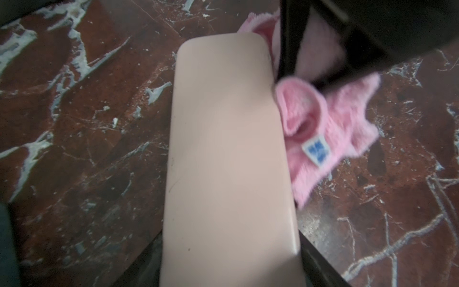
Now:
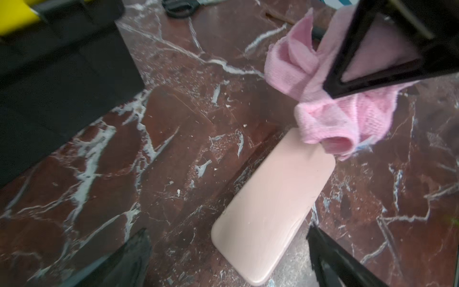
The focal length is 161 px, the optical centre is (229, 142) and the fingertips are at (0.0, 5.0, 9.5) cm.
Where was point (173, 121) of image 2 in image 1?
[122, 29]
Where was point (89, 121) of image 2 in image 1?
[2, 23]
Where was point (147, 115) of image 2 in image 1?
[86, 20]
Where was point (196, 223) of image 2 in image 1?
[135, 166]
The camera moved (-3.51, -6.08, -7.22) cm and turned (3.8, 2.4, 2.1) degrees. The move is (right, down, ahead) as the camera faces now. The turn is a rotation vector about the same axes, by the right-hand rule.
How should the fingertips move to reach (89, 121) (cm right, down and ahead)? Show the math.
Match in image 1: (2, 23)
Lens distortion: small, but non-square pixels can throw off triangulation
Depth ≈ 21.2 cm
Right of the camera ≈ -18.4 cm
Down from the camera ≈ -2.6 cm
From the fingertips = (right, down, depth) − fingertips = (-18.4, -2.6, 21.2) − (0.0, 5.0, 9.5) = (-18.4, -7.6, 11.7) cm
Would the fingertips close on that exact spot? no
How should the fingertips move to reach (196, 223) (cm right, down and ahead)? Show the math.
Match in image 1: (135, 166)
Lens distortion: small
Without the rotation = (135, 166) rotated by (-3.8, -2.4, -2.1) degrees = (126, 182)
Parallax in x = 126 − 196 = -70 px
Pixels from centre = 126 − 229 = -103 px
Depth = (focal length × move right − pixels from centre × move ahead) ÷ parallax = (161 × (-3.51) − (-103) × (-7.22)) ÷ (-70) = (-565.11 − 743.66) ÷ (-70) = -1308.77 ÷ (-70) = 18.7 cm
Right of the camera ≈ -3.8 cm
Down from the camera ≈ 8.8 cm
From the fingertips = (right, down, depth) − fingertips = (-3.8, 8.8, 18.7) − (0.0, 5.0, 9.5) = (-3.8, 3.8, 9.2) cm
Would the fingertips close on that exact spot? no
